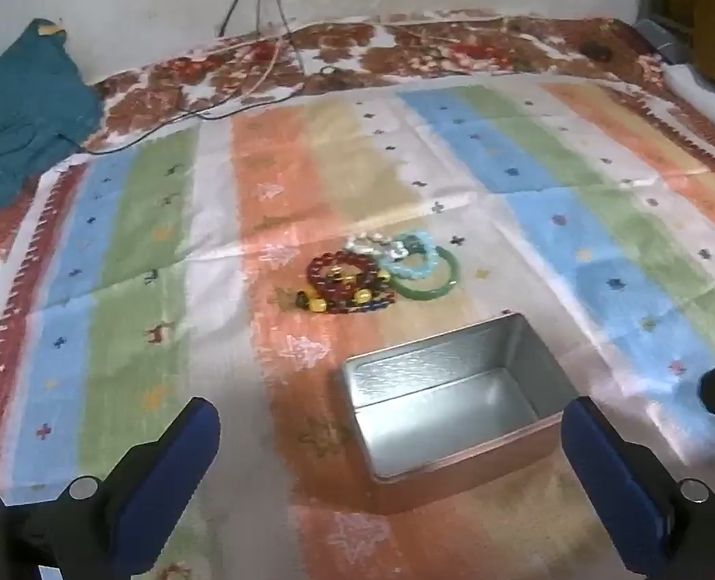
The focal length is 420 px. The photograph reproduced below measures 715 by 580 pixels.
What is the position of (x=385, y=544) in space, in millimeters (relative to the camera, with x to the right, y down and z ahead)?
(15, 167, 239)

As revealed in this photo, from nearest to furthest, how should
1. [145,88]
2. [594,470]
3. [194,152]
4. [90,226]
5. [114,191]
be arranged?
[594,470] → [90,226] → [114,191] → [194,152] → [145,88]

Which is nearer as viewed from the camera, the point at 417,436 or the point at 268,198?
the point at 417,436

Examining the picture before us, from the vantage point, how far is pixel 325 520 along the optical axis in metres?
0.25

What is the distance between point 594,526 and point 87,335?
49.0 cm

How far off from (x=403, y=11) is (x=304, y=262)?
899 millimetres

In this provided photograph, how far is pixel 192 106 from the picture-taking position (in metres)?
0.76

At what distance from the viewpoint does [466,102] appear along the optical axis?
0.72m

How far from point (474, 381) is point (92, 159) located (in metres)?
0.77

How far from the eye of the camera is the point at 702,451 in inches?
9.35

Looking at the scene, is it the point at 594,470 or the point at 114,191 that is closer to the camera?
the point at 594,470

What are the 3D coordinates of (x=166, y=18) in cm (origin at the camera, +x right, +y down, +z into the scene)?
(-50.2, -68.4, 83.1)

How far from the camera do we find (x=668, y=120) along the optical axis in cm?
71.1

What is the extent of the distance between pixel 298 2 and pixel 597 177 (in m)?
0.84

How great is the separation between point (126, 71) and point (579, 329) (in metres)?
1.14

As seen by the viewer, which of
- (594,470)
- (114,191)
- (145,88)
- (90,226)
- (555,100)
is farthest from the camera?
(145,88)

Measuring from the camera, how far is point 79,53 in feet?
2.67

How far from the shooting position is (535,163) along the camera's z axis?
0.56 metres

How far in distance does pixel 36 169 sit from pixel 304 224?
632mm

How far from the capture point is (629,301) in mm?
371

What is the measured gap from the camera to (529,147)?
1.953ft

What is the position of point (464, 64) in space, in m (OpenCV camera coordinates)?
(0.241, -0.527, 0.858)

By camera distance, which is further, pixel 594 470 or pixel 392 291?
pixel 392 291
